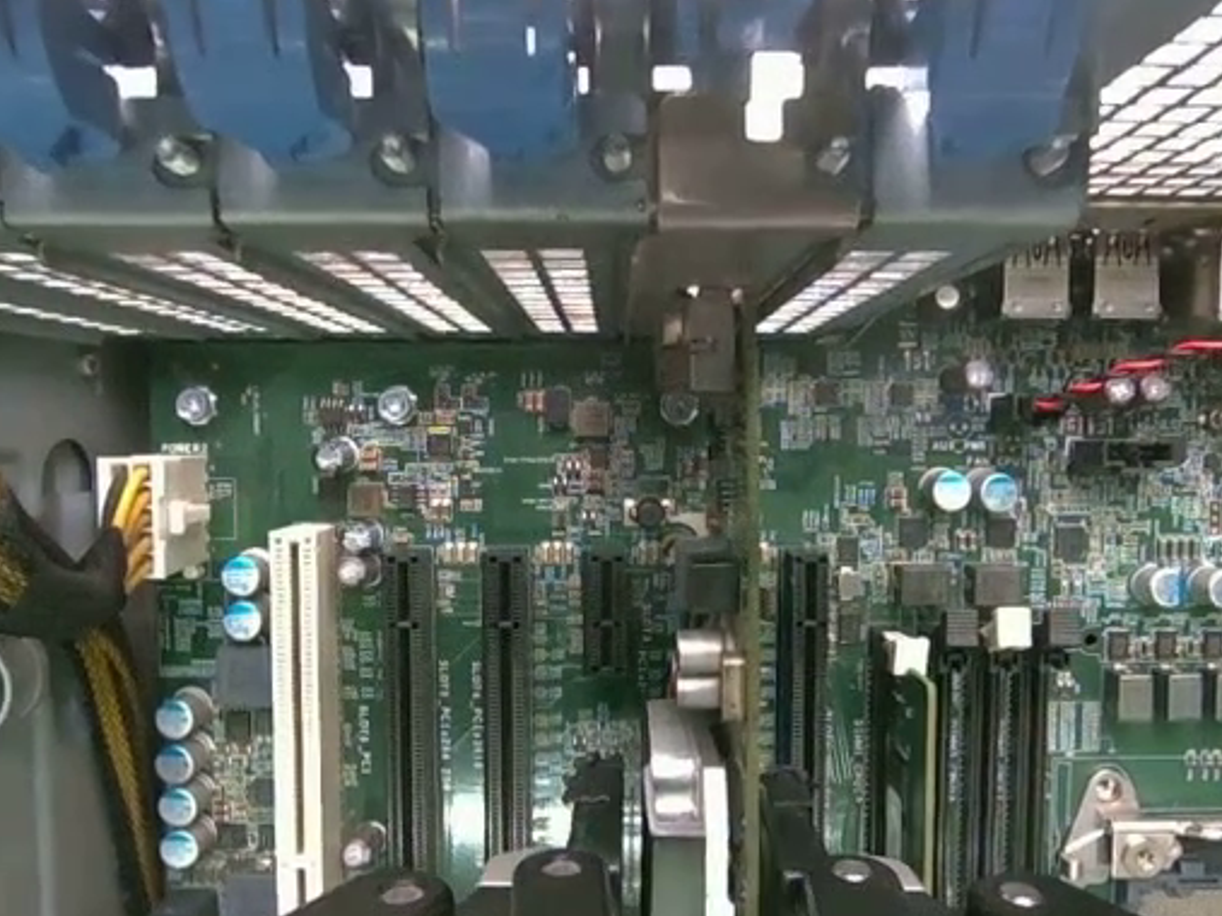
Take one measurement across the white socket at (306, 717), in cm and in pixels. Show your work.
Physical size: about 1.3 cm
Endpoints: (273, 718), (341, 717)
Apparent size = sqrt((341 - 273)^2 + (718 - 717)^2) = 68 px
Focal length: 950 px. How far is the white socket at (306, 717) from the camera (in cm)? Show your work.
Distance = focal length * physical size / apparent size = 950 * 1.3 / 68 = 18.2 cm
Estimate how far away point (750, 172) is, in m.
0.09
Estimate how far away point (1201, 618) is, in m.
0.20
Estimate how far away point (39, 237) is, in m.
0.09
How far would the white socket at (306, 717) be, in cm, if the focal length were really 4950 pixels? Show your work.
Distance = focal length * physical size / apparent size = 4950 * 1.3 / 68 = 94.6 cm
